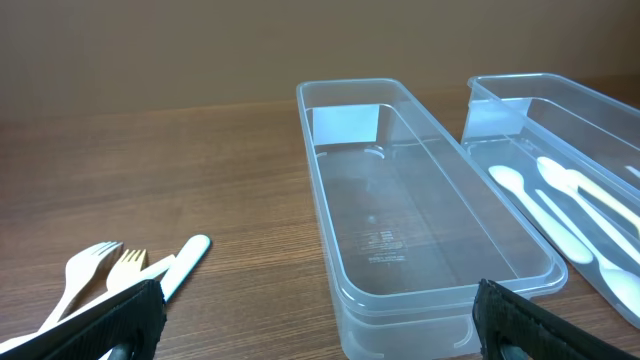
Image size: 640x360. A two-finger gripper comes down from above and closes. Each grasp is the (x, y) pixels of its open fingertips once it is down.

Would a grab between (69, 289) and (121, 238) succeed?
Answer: No

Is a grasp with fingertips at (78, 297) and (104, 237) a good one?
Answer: No

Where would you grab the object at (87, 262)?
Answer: [[54, 276], [109, 279]]

